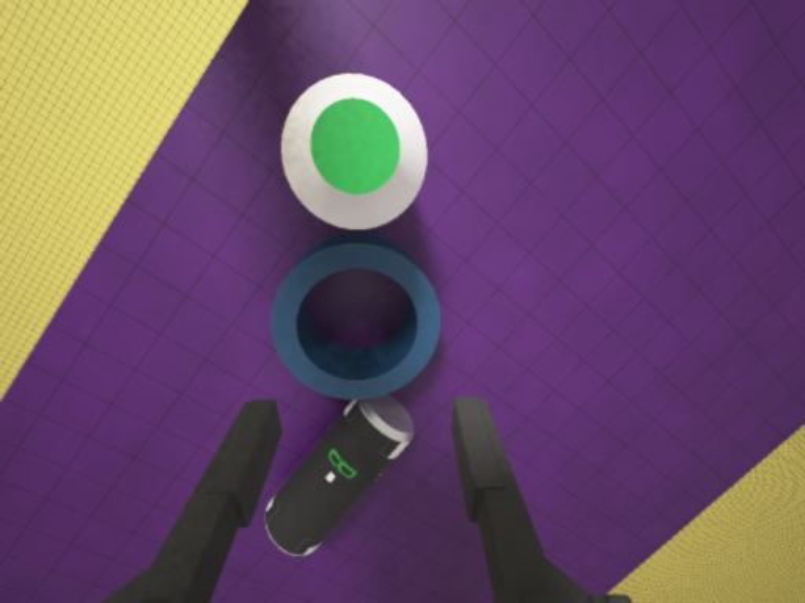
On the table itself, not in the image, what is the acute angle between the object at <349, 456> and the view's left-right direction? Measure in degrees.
52 deg
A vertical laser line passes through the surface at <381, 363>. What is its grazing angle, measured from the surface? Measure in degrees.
0 deg
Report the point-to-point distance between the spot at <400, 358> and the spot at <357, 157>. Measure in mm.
150 millimetres
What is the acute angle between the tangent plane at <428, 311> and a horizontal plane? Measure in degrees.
0 deg
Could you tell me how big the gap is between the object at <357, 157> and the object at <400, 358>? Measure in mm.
13 millimetres
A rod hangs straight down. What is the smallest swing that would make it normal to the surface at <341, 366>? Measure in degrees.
90 deg
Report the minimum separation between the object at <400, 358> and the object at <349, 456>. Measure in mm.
11 millimetres
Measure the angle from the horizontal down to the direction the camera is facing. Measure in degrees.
71 deg
